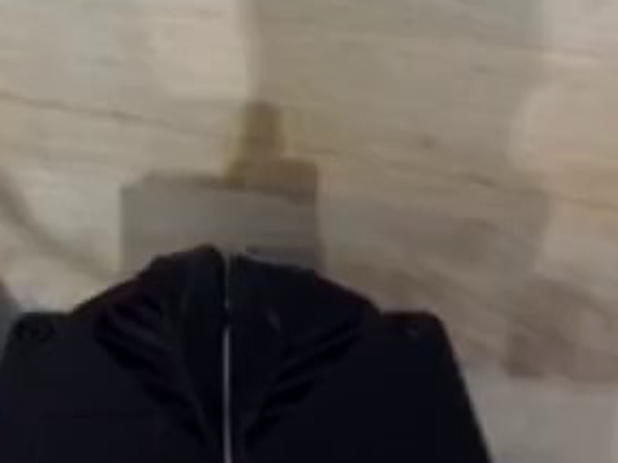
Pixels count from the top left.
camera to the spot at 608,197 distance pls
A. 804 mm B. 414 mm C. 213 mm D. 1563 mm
C
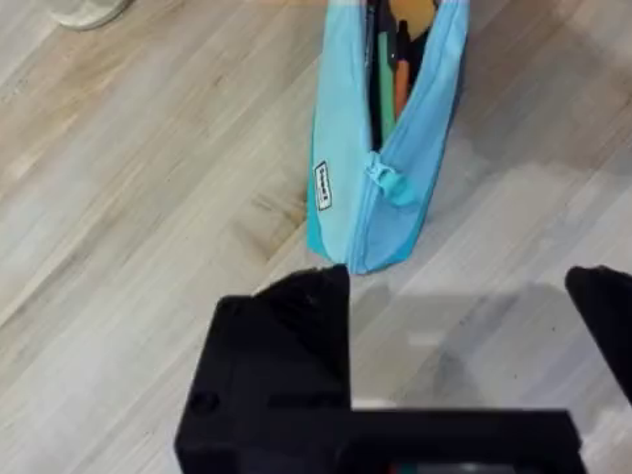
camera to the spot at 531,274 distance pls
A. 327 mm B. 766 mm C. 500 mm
A
